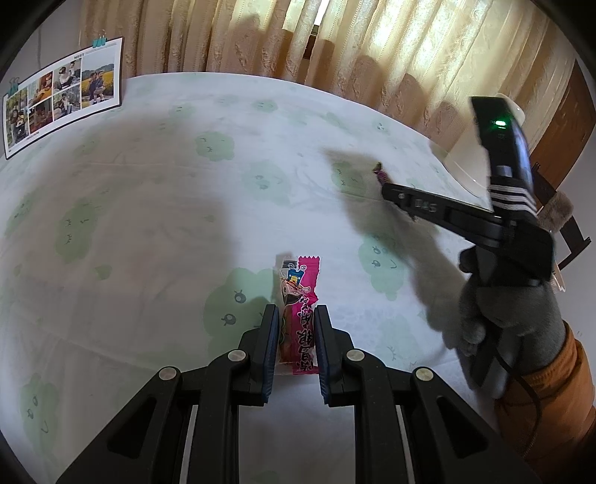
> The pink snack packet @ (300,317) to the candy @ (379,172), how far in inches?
8.2 inches
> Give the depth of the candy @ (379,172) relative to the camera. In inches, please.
9.7 inches
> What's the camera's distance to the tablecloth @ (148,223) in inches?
5.7 inches
